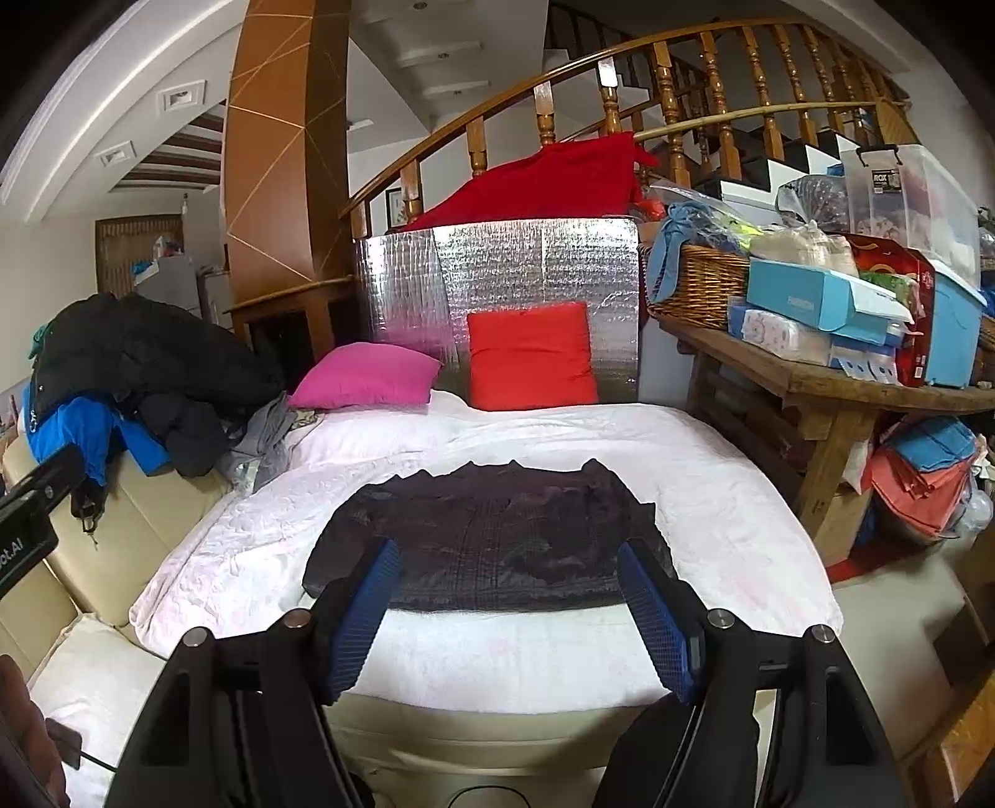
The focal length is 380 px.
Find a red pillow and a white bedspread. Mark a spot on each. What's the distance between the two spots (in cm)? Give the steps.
Red pillow: pixel (530, 357), depth ≈ 122.8 cm
White bedspread: pixel (731, 531), depth ≈ 56.4 cm
Gap in the image plane ≈ 52.0 cm
Depth gap = 122.8 - 56.4 = 66.4 cm
Total distance = √(gap in the image plane² + depth gap²) = √(52.0² + 66.4²) = 84.3 cm
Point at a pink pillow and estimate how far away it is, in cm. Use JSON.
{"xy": [360, 371], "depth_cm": 96.6}
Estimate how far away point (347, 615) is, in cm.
8.1
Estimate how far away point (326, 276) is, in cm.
113.9
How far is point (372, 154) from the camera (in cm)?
360.5
